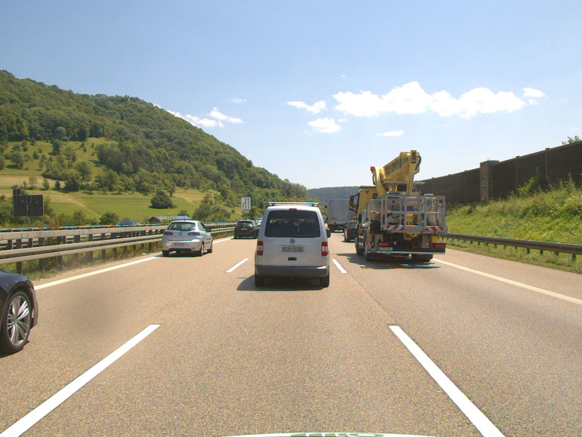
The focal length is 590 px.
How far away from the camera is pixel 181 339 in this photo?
24.6ft

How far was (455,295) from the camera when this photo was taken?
1189cm

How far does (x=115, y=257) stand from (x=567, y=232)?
20.0 m

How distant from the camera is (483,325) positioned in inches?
339

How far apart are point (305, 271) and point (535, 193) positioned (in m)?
28.0

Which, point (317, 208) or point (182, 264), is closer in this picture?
point (317, 208)

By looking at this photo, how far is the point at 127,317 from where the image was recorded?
918cm

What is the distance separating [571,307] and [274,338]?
5.67 metres

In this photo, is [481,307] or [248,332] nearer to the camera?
[248,332]

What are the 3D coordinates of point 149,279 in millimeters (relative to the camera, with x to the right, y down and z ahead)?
(-3593, 1467, 15038)

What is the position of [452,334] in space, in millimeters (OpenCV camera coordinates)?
(2145, 1469, 7752)

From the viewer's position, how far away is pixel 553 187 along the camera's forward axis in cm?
3519

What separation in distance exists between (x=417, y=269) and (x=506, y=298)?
6.71 meters

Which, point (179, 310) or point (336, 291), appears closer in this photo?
point (179, 310)

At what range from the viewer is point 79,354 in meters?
6.69

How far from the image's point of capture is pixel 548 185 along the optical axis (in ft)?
122

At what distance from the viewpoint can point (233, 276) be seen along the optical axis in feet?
51.5

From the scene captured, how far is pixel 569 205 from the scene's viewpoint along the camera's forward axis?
29.1 meters

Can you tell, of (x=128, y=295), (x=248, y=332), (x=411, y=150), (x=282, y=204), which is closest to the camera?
(x=248, y=332)

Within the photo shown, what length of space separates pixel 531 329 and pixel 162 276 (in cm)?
1002

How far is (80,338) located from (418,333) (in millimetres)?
4426

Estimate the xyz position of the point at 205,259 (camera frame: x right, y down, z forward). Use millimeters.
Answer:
(-3194, 1453, 22003)

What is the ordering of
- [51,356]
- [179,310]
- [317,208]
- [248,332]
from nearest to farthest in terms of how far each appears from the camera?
[51,356]
[248,332]
[179,310]
[317,208]
